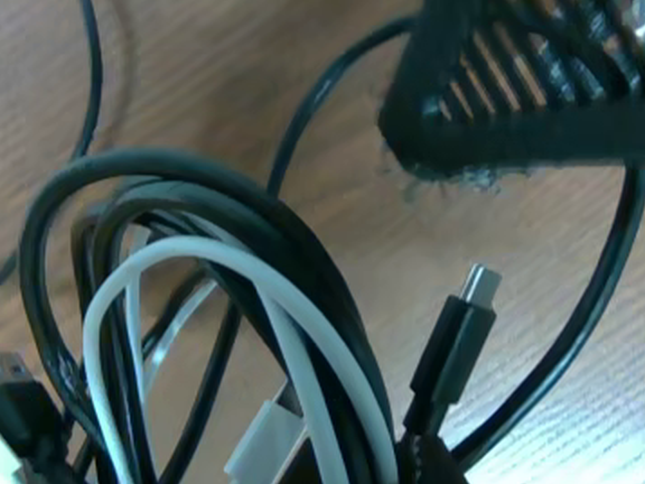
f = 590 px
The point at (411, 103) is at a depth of 11.2 centimeters.
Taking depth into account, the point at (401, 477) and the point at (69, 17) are 26.2 centimeters apart.
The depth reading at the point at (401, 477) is 8.4 centimeters.
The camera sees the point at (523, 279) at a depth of 22.8 centimeters.
